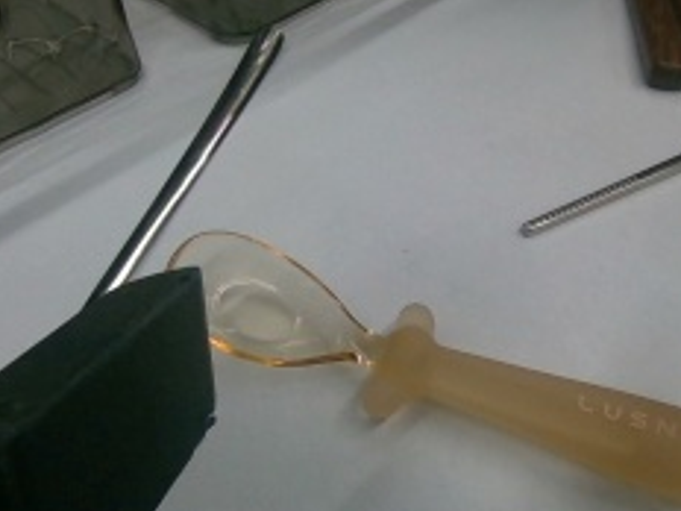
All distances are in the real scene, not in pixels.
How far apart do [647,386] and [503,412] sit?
0.133 feet

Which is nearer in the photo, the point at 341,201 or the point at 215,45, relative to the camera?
the point at 341,201

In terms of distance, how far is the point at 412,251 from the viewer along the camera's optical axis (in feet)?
0.559

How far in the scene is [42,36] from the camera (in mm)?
190

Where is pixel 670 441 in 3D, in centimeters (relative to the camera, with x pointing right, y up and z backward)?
(6.4, -3.6, -11.5)

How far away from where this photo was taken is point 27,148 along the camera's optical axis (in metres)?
0.201

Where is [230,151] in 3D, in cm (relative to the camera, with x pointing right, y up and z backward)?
(-3.2, 3.1, -19.8)

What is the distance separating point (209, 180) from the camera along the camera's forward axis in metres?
0.190

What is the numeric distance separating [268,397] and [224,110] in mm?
102

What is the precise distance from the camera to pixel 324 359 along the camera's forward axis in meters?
0.147

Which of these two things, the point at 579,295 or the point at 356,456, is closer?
the point at 356,456

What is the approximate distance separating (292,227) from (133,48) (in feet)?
0.277

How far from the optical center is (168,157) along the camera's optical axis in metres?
0.197

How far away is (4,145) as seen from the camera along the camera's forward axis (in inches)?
7.90

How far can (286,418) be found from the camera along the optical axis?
14.3 centimetres

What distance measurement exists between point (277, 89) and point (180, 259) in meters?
0.073

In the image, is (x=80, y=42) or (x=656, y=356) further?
(x=80, y=42)

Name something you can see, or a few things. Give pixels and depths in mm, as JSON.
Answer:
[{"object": "translucent amber spoon", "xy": [518, 406], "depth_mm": 127}]
